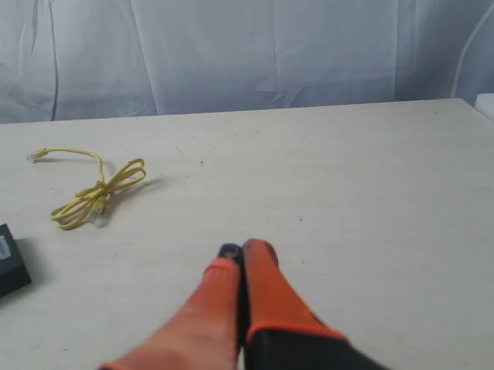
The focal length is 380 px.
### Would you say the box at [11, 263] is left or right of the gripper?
left

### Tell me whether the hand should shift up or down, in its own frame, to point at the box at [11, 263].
down

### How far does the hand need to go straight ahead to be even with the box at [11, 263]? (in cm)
20.6

